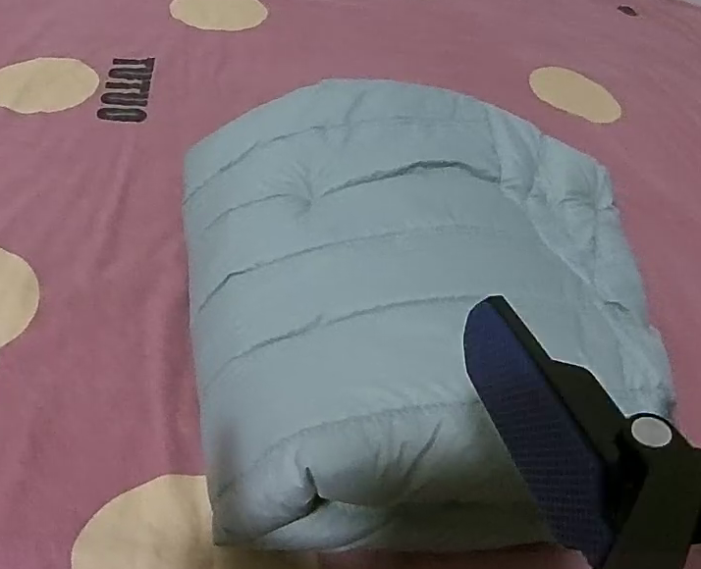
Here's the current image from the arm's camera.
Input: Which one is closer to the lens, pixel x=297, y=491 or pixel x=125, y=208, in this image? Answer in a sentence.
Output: Between pixel x=297, y=491 and pixel x=125, y=208, the one more in the foreground is pixel x=297, y=491.
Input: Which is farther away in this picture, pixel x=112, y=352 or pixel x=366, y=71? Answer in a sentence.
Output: Of pixel x=112, y=352 and pixel x=366, y=71, the more remote from the camera is pixel x=366, y=71.
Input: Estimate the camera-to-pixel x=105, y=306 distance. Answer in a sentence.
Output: The distance between the lens and pixel x=105, y=306 is 349 mm.
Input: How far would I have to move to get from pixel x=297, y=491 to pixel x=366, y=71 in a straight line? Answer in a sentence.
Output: A straight line from pixel x=297, y=491 to pixel x=366, y=71 would be 464 mm long.
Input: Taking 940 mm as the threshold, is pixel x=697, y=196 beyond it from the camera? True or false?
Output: False.
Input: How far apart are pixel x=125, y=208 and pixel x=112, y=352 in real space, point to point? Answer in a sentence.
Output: A string stretched from pixel x=125, y=208 to pixel x=112, y=352 would measure 125 mm.
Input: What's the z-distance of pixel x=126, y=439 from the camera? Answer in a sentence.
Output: The range from the camera to pixel x=126, y=439 is 296 mm.
